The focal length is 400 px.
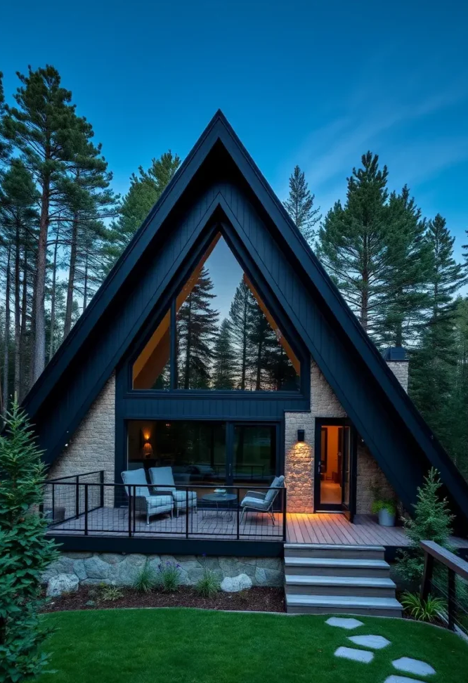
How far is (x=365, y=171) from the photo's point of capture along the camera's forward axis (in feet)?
61.0

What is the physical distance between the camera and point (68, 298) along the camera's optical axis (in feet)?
72.9

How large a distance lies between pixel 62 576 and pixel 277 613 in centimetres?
388

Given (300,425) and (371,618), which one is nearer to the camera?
(371,618)

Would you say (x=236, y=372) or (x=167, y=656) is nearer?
(x=167, y=656)

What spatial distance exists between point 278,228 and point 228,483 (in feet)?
18.4

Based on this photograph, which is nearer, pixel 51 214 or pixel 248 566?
pixel 248 566

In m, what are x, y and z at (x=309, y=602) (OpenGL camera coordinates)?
(1.10, -3.79, -5.80)

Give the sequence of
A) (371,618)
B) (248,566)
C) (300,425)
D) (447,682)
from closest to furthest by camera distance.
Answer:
(447,682) → (371,618) → (248,566) → (300,425)

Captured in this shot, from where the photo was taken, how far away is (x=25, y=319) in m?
23.4

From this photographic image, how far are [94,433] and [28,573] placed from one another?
18.3ft

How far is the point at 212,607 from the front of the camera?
616cm

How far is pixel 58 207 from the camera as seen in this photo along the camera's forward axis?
18.6 m

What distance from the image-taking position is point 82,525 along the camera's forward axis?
7.86m

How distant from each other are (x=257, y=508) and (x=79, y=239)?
18506 mm

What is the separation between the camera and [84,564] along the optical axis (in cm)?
722

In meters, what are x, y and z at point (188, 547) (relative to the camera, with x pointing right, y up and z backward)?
(-0.79, -3.59, -6.99)

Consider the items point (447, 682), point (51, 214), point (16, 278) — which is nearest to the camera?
point (447, 682)

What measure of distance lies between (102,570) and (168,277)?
19.1ft

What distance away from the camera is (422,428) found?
7.40m

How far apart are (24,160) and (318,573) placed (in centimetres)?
1825

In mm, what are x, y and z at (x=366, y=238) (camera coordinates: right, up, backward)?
(6214, 4822, -19007)

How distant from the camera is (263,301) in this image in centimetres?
921
